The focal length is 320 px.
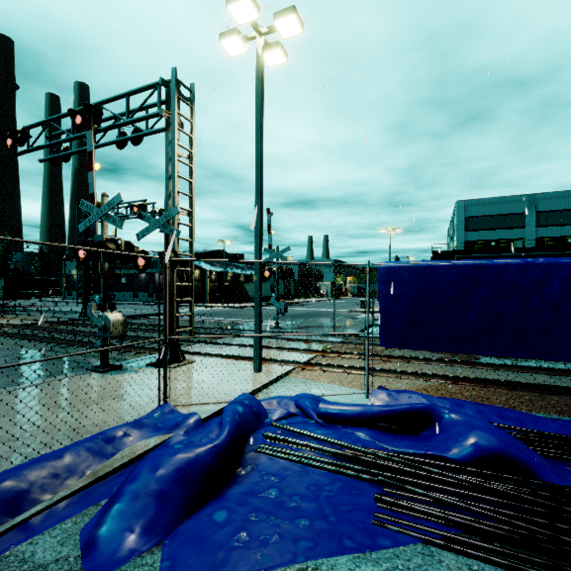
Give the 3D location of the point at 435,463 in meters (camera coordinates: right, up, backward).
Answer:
(2.09, -2.48, -4.29)

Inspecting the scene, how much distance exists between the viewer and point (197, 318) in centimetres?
2925

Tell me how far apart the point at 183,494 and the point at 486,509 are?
11.0 feet

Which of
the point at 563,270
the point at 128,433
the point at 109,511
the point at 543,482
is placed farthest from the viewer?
the point at 563,270

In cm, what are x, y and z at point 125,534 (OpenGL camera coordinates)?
(-156, -244, -306)

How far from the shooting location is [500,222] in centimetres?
4167

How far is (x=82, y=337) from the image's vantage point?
54.0ft

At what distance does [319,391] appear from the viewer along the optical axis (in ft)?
25.9

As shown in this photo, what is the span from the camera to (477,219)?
140 feet

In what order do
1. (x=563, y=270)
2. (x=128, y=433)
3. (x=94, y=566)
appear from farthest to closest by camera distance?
(x=563, y=270), (x=128, y=433), (x=94, y=566)

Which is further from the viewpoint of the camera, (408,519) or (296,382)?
(296,382)

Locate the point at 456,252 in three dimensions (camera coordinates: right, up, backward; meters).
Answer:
(22.25, 4.14, -40.81)

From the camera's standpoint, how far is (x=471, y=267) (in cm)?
636

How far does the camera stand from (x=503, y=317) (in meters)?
6.12

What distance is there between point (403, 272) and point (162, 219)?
6.98 m

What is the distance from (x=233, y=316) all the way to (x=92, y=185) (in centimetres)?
2286

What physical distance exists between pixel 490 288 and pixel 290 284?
50088 millimetres

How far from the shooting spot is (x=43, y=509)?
345 centimetres

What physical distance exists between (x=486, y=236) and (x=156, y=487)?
48836 mm

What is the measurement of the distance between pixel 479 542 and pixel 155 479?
3.42 m

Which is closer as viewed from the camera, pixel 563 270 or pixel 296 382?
pixel 563 270

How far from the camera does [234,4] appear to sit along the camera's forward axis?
833 centimetres

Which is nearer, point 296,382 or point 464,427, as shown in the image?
point 464,427
